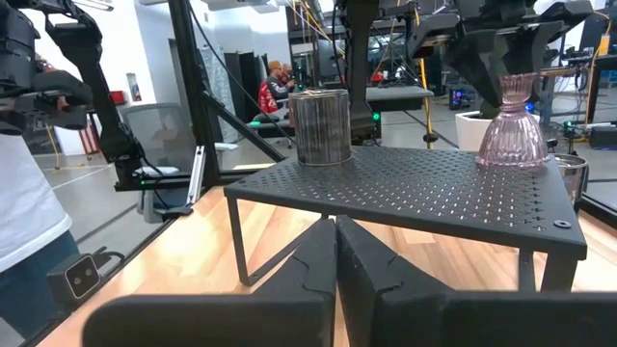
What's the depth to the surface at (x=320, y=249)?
The camera is 78 mm from the surface at (x=320, y=249).
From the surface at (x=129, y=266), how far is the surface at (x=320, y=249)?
I get 501 mm.
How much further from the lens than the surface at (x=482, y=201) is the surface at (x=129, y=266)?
It's 219 mm deeper.
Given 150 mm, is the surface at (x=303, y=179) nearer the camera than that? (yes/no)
no
